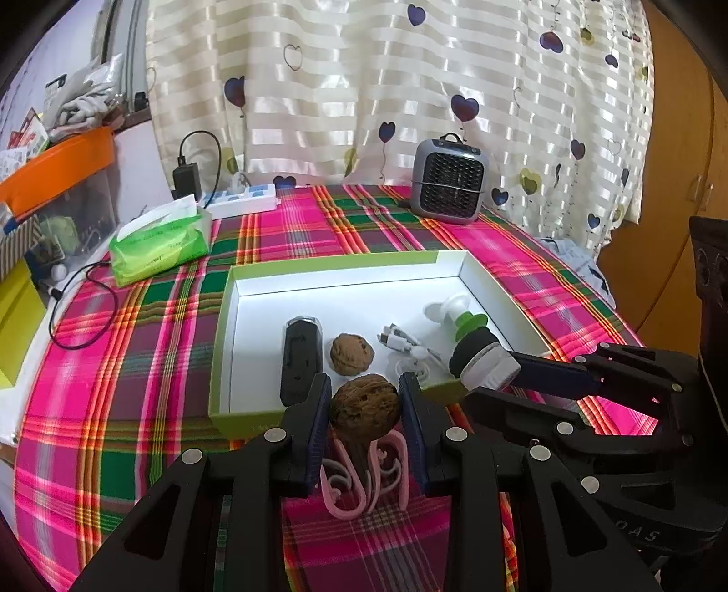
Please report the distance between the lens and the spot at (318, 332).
20.3 centimeters
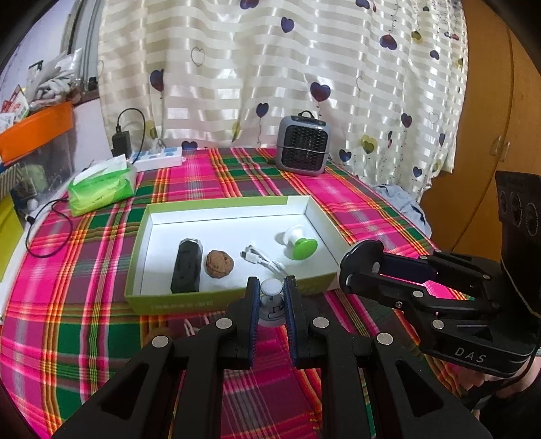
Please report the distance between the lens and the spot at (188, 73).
36.4 centimeters
